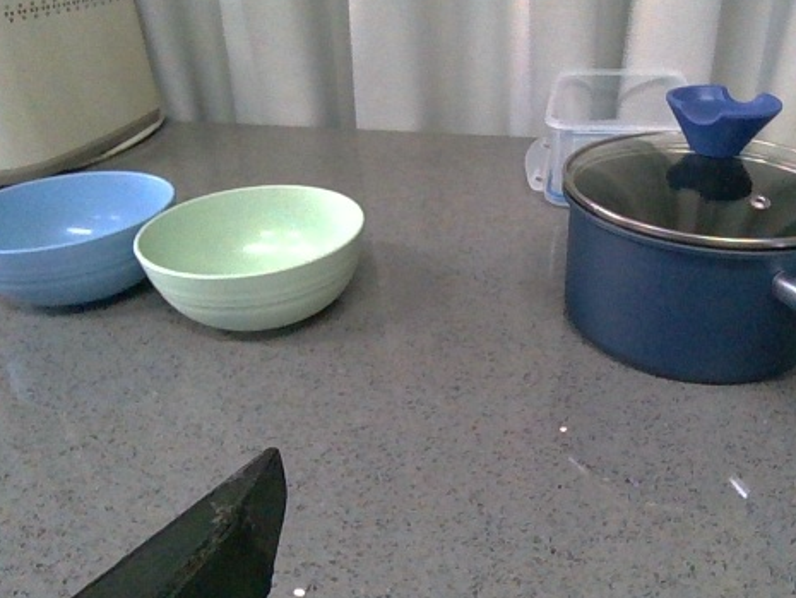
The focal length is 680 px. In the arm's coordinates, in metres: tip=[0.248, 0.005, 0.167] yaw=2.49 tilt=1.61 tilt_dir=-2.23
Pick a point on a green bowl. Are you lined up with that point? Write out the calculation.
Green bowl: pixel (243, 259)
Going straight down, the gripper lands: below the picture
Error right in the picture ≈ -0.186 m
Error up in the picture ≈ 0.360 m
Picture right, in the arm's axes = (cos(yaw), sin(yaw)) = (cos(2.49), sin(2.49)) = (-0.795, 0.606)
Picture up, in the arm's axes = (-sin(yaw), cos(yaw)) = (-0.606, -0.795)
Move = error right × picture right + error up × picture up = -0.186 × (-0.795, 0.606) + 0.360 × (-0.606, -0.795) = (-0.070, -0.399) m
Target = tip + move = (0.248, 0.005) + (-0.070, -0.399) = (0.178, -0.394) m
Length of the move = √((-0.070)² + (-0.399)²) = 0.405 m
Lined up (within 0.02 m)? 0.405 ≥ 0.02, so no
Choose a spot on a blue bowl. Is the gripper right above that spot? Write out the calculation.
Blue bowl: pixel (38, 264)
Going straight down, the gripper lands: below the picture
Error right in the picture ≈ -0.280 m
Error up in the picture ≈ 0.287 m
Picture right, in the arm's axes = (cos(yaw), sin(yaw)) = (cos(2.49), sin(2.49)) = (-0.795, 0.606)
Picture up, in the arm's axes = (-sin(yaw), cos(yaw)) = (-0.606, -0.795)
Move = error right × picture right + error up × picture up = -0.280 × (-0.795, 0.606) + 0.287 × (-0.606, -0.795) = (0.049, -0.398) m
Target = tip + move = (0.248, 0.005) + (0.049, -0.398) = (0.297, -0.393) m
Length of the move = √(0.049² + (-0.398)²) = 0.401 m
Lined up (within 0.02 m)? 0.401 ≥ 0.02, so no
